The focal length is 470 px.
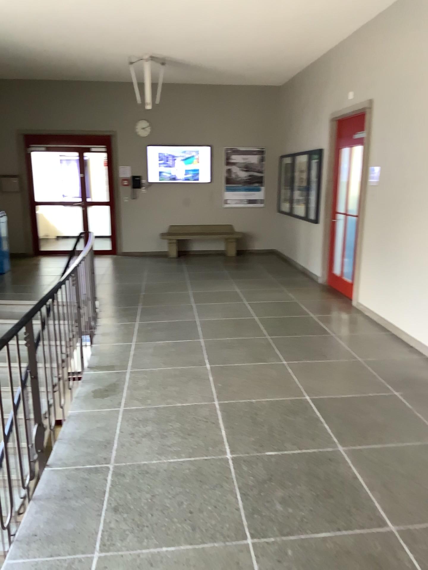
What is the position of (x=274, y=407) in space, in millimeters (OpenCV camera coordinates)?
(436, 920, 3371)

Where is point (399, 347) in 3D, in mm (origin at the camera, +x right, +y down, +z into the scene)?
(1783, 659, 4531)

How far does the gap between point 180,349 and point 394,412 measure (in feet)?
6.55

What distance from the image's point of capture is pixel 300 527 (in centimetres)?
223

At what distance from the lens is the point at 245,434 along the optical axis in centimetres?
303

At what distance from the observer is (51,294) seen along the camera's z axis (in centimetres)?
319

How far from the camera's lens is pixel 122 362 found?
13.8 feet

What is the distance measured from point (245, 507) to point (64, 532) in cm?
87

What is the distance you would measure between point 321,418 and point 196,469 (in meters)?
1.00

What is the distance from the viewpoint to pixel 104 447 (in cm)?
289

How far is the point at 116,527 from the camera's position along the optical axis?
88.0 inches

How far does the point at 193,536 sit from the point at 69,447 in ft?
3.51

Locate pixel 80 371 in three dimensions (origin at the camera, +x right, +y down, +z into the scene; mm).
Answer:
(-1114, 781, 3959)

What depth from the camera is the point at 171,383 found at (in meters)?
3.78

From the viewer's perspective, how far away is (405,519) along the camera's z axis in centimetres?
229

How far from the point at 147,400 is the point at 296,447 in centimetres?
117

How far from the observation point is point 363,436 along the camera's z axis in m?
2.99
